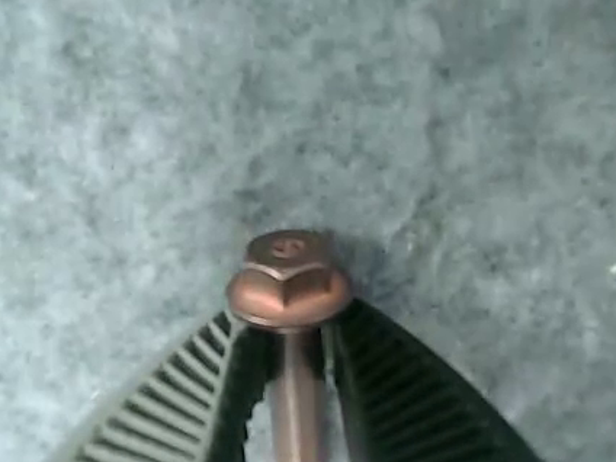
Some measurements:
Does the copper bolt located at column 291, row 281 fall at a range of less than 6 centimetres from the camera?
A) Yes B) No
B
Does the point at column 207, row 183 fall at a range of less than 7.9 centimetres from the camera?
A) Yes B) No
B
Does the point at column 265, row 278 fall at a range of less than 20 centimetres from the camera?
A) Yes B) No
A
Does the point at column 355, row 416 fall at a range of less than 20 centimetres from the camera?
A) No B) Yes
B
Does the point at column 38, row 31 fall at a range of less than 5 centimetres from the camera?
A) No B) Yes
A
Does the point at column 501, row 80 fall at a range of less than 20 centimetres from the camera?
A) Yes B) No
A
